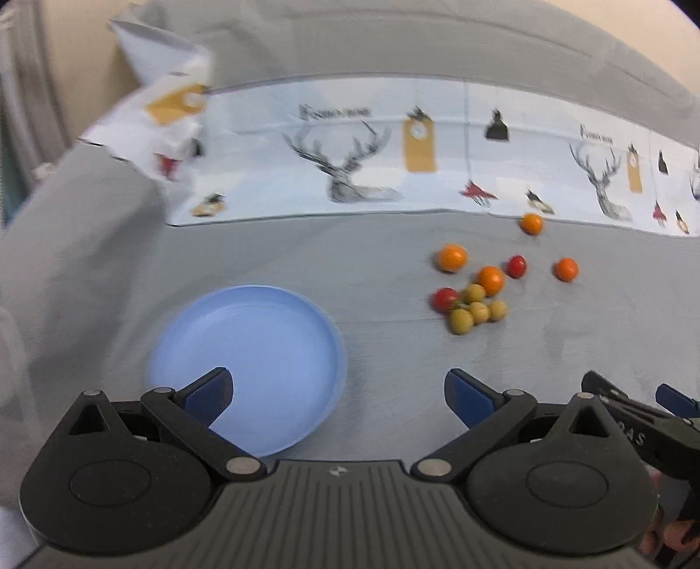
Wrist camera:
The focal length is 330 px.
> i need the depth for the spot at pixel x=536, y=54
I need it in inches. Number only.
16.5
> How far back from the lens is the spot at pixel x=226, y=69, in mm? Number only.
448
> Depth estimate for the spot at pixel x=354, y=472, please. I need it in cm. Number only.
5.9
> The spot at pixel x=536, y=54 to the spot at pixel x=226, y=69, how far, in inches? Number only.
23.2
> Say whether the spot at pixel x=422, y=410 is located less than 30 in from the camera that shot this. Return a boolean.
True
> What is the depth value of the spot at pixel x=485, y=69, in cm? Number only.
45.3
